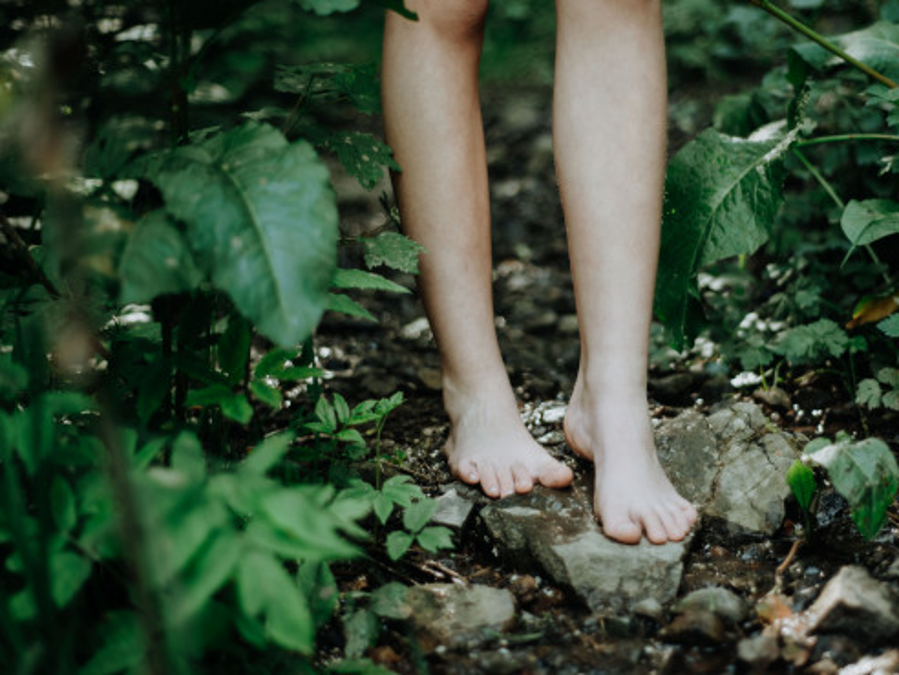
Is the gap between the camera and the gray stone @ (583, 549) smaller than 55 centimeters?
No

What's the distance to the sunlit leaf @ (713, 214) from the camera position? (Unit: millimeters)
1227 millimeters

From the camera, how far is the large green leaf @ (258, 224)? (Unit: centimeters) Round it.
84 centimeters

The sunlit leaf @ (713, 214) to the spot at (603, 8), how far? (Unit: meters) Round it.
0.25 meters

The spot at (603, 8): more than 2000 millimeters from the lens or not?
No

